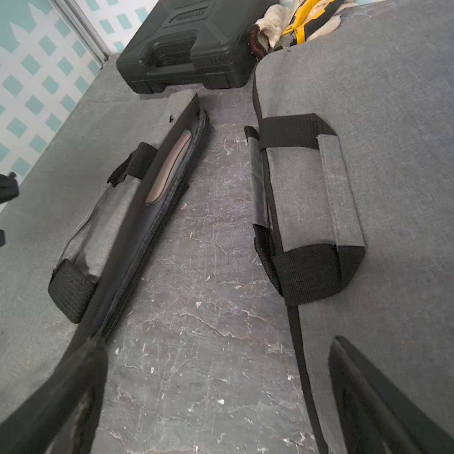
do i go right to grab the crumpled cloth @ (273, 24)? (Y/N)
Y
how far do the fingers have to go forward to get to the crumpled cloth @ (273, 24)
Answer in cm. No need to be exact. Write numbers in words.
Thirty-nine centimetres
